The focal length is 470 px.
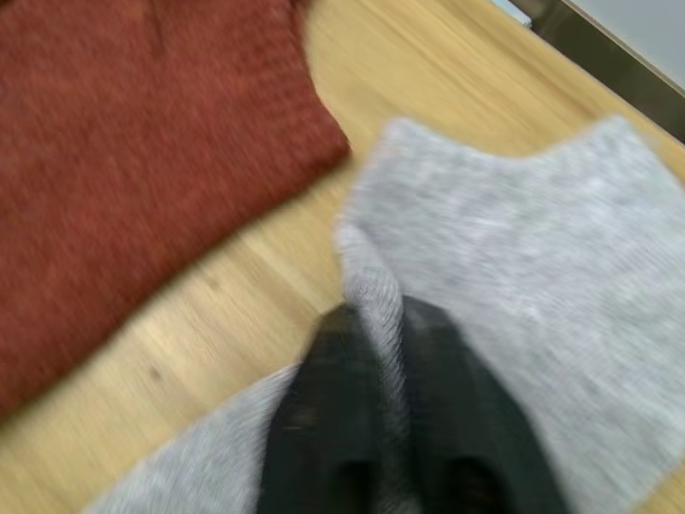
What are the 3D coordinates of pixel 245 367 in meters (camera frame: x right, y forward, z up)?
(-0.022, 0.104, -0.024)

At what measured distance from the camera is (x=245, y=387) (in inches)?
4.04

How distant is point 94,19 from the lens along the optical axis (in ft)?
0.408

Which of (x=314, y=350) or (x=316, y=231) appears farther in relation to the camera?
(x=316, y=231)

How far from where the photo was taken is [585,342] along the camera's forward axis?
0.341ft

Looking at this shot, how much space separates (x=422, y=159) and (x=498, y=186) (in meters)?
0.021

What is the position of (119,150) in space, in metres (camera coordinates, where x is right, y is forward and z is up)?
(-0.053, 0.112, 0.026)

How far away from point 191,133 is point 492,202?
0.078 m

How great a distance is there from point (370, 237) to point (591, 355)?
56mm

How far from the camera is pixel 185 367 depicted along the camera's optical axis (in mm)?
103

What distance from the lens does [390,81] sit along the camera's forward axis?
134 mm

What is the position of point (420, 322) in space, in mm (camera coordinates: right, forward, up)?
(14, 82, -11)

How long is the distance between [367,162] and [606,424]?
0.265 feet

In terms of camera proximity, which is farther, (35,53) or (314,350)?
(35,53)

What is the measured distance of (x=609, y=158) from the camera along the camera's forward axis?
12.7cm

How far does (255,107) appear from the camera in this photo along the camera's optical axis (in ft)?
0.396

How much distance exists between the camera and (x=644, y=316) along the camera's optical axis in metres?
0.107

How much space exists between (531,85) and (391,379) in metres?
0.102

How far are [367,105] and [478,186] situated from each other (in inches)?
1.48

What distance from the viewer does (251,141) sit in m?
0.118
